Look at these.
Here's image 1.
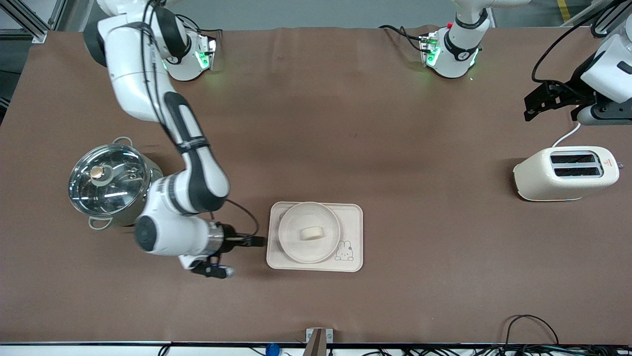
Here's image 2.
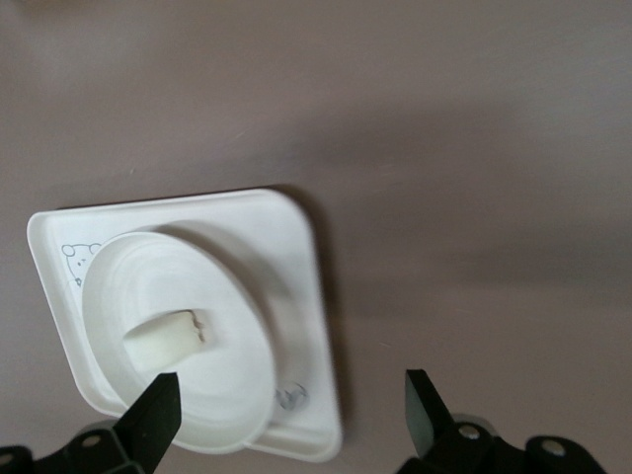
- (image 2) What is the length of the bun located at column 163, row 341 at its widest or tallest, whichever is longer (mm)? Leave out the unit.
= 64
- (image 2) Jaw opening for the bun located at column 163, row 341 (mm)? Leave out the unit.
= 44
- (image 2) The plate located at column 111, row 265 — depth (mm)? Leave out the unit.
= 357
